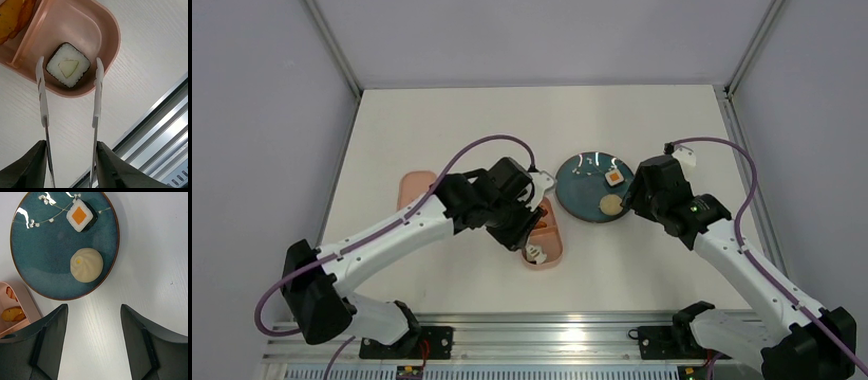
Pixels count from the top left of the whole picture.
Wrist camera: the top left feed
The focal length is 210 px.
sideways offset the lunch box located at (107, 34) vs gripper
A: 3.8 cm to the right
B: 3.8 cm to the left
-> A
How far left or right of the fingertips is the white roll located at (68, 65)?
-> 0.7 cm to the left.
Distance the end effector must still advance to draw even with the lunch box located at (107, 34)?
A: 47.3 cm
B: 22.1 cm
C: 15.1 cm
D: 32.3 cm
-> C
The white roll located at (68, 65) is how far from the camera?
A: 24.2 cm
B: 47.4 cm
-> A
